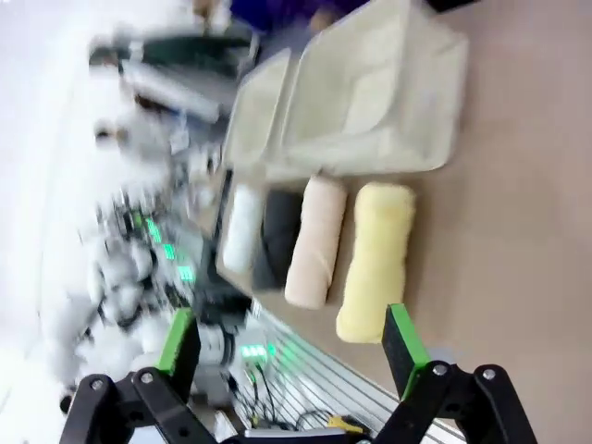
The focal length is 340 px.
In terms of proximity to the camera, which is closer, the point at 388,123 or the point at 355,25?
the point at 388,123

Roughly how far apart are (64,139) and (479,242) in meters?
4.995

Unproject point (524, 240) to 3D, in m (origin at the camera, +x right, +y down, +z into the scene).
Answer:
(0.249, 0.013, 0.307)

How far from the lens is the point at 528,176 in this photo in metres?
0.310

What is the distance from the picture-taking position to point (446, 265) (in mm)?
392

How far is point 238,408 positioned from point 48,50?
5366 mm

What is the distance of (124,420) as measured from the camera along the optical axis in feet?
0.284

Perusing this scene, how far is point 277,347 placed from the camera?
0.980 metres

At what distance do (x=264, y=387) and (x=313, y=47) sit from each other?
95.0cm

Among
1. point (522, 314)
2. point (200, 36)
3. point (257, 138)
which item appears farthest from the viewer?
point (200, 36)

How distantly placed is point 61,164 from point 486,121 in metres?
4.889

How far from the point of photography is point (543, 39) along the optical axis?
0.949 ft

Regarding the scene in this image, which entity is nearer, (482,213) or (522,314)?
(522,314)

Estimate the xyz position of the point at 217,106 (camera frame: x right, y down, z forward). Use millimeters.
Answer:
(-494, -760, 1952)

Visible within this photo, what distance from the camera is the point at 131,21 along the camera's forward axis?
13.498 feet

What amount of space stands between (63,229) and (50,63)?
250.7 centimetres

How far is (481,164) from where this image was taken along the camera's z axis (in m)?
0.368

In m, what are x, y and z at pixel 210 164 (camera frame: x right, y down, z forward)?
(-0.604, -0.450, 2.250)

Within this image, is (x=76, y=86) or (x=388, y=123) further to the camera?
(x=76, y=86)

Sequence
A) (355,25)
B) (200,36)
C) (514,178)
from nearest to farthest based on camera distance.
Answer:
(514,178) < (355,25) < (200,36)

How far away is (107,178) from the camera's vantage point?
13.381 ft

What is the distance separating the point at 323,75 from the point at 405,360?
0.601 m

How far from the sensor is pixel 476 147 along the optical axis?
37.7 centimetres
